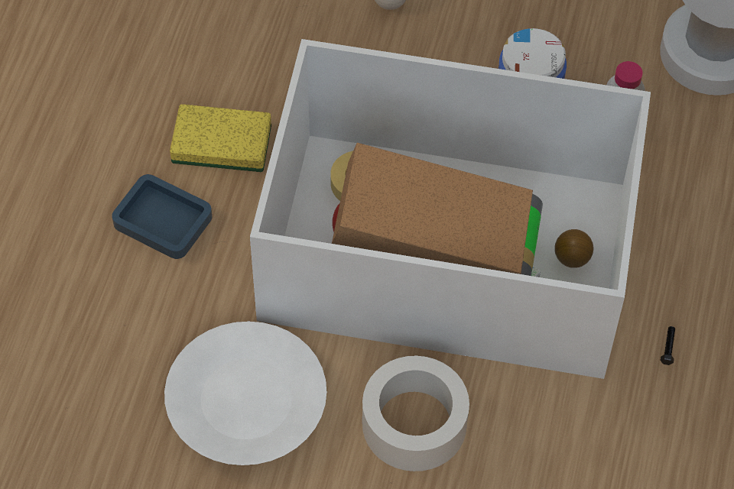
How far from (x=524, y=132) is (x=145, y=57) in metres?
0.474

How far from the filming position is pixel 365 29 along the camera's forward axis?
2.208 m

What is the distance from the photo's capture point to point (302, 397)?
1928 millimetres

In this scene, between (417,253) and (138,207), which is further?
(138,207)

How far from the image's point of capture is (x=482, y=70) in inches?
77.23

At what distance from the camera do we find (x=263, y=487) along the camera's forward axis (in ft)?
6.175

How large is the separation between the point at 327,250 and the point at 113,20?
0.536 m

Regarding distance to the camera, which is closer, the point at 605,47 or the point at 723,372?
the point at 723,372

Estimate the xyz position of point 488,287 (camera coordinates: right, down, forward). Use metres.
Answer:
(0.123, 0.044, 1.842)

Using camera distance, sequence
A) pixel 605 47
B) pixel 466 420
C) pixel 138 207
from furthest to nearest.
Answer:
pixel 605 47 > pixel 138 207 > pixel 466 420

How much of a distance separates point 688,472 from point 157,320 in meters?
0.590

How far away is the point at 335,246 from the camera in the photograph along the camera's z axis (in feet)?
6.036

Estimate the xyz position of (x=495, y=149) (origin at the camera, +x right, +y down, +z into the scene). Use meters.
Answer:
(0.146, -0.108, 2.074)

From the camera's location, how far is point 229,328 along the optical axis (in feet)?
6.437

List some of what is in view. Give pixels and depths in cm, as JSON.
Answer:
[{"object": "ball", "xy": [573, 248], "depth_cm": 199.3}]

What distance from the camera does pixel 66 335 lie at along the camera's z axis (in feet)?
6.486

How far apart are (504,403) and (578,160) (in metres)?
0.306

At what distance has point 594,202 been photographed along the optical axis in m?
2.073
